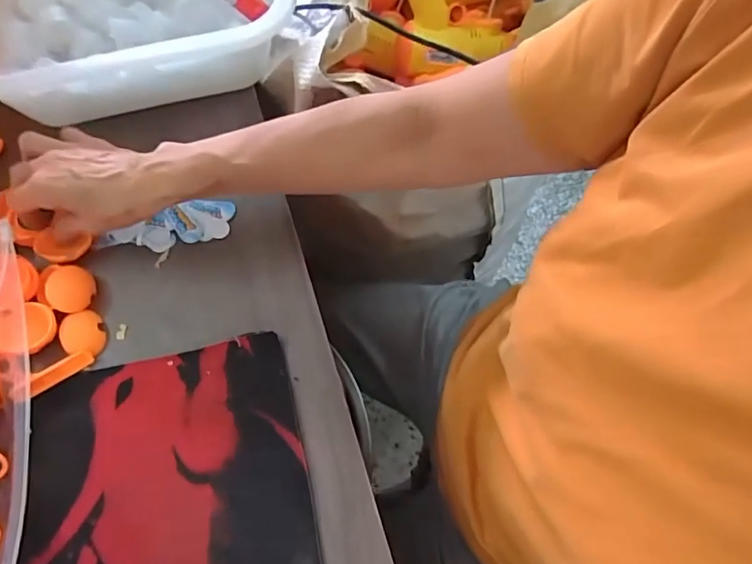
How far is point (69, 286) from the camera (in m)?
0.401
